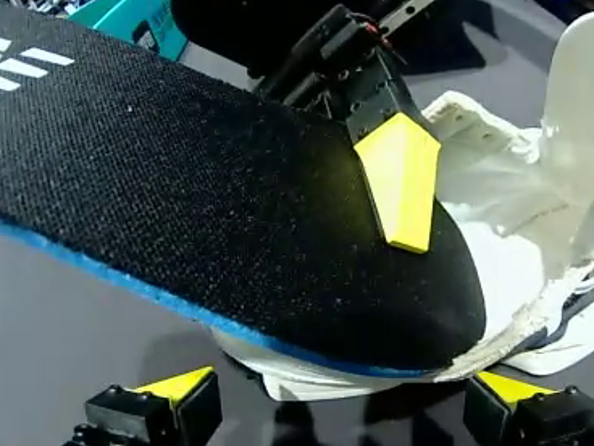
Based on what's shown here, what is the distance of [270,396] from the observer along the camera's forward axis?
0.18m

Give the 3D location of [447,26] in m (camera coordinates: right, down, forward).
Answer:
(0.185, -0.267, 0.368)

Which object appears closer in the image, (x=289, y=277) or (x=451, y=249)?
(x=289, y=277)

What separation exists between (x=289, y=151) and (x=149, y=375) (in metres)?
0.20

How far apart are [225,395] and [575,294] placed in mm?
196

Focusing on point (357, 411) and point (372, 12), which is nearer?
point (372, 12)

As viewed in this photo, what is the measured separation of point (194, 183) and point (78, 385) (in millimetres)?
254

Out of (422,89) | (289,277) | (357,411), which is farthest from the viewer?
(422,89)

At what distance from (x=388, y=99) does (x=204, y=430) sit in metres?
0.12

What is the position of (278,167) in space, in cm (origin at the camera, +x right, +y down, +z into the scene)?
(-0.5, -1.3, 8.2)

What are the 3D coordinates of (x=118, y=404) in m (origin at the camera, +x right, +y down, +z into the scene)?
(-0.047, 0.043, 0.069)

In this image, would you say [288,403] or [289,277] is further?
[288,403]

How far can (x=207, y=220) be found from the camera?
0.212 ft

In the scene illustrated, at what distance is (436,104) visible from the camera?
110mm

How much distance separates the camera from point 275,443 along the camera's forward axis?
16.4 centimetres

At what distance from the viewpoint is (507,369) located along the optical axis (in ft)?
0.49

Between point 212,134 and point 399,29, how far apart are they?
10.7cm

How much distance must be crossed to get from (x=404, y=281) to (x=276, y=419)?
0.13 meters

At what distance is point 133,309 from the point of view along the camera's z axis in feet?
0.78

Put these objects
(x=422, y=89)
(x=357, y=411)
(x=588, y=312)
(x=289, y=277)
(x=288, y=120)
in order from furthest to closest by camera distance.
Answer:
(x=422, y=89)
(x=357, y=411)
(x=588, y=312)
(x=288, y=120)
(x=289, y=277)

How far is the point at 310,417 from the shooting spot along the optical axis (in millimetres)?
168

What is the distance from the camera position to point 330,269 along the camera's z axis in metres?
0.08

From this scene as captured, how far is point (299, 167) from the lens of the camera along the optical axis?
0.284 ft
